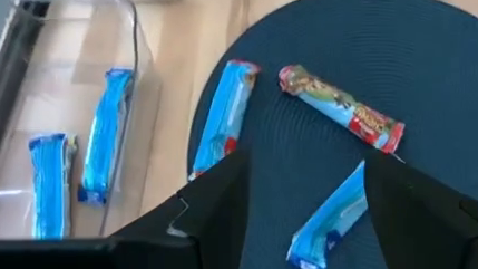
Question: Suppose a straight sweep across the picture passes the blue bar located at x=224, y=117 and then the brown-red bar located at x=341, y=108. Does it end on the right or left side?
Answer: Right

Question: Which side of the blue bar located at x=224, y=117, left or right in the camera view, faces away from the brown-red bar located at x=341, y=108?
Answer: Left

